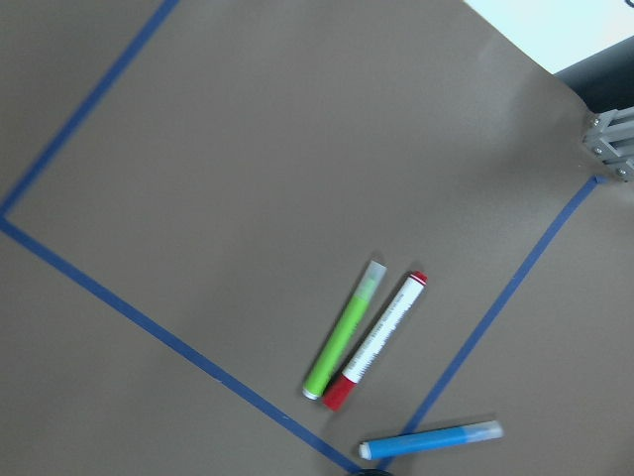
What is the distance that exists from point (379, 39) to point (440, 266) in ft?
0.70

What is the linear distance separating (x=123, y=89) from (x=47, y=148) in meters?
0.08

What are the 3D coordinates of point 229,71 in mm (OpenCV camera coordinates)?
(-75, -144, 394)

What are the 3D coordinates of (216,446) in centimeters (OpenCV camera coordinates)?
(-8.9, 18.2, 40.5)

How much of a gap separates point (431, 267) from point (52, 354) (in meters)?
0.34

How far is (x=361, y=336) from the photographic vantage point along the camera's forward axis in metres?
0.42

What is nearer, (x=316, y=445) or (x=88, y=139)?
(x=88, y=139)

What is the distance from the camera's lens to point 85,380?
388 mm

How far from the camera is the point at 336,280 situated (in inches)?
16.31

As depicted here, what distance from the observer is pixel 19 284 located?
1.238 ft

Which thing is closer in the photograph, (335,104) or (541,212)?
(335,104)

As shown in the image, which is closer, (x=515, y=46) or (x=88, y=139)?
(x=88, y=139)

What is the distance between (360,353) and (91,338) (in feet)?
0.76

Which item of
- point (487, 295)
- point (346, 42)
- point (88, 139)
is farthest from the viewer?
point (487, 295)

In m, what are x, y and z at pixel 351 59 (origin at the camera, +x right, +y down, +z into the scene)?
(0.030, -0.160, 0.408)

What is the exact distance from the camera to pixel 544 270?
0.44m

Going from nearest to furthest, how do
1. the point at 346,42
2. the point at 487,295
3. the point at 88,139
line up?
the point at 88,139, the point at 346,42, the point at 487,295

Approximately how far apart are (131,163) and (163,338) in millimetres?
151

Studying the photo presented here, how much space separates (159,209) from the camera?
0.39m

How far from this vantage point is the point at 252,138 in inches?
15.69

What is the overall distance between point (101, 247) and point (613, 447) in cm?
52.5

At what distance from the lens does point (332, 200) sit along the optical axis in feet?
1.35

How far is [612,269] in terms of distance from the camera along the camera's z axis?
45.0cm
